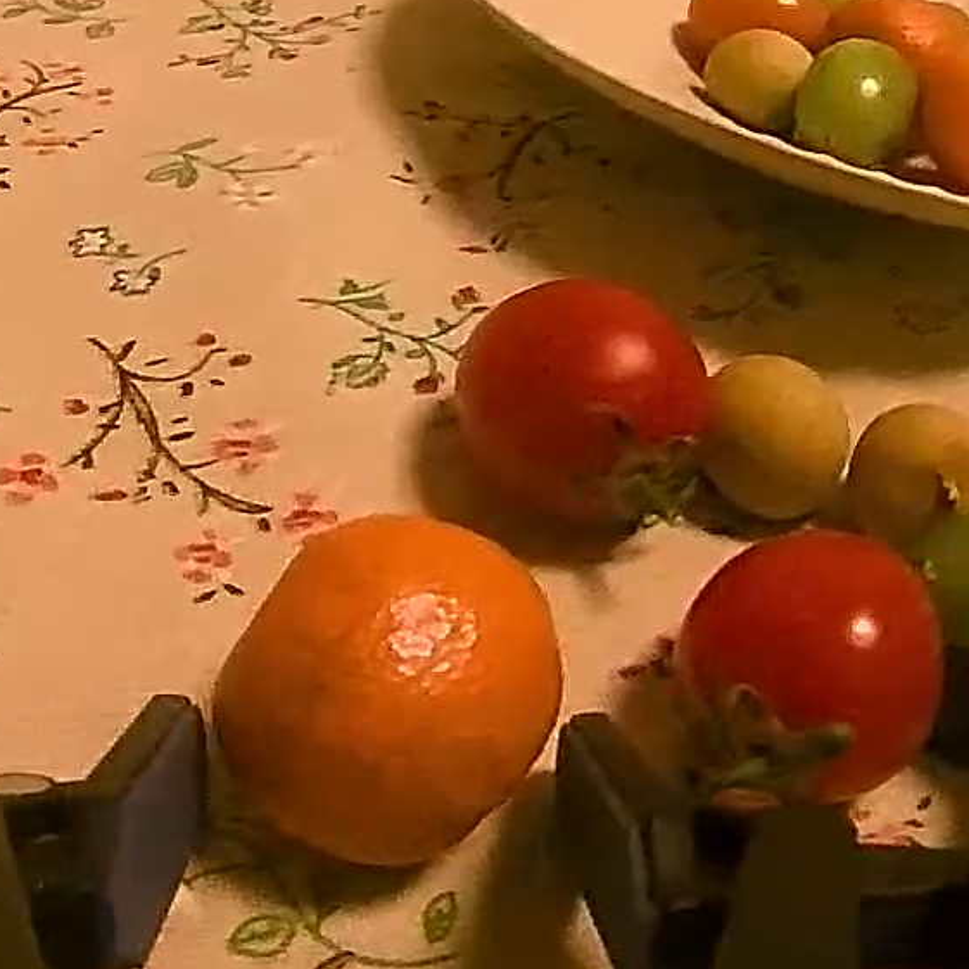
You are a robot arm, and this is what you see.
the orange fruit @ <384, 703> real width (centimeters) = 4
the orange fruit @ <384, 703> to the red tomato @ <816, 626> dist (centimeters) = 6
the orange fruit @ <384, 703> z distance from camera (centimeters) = 13
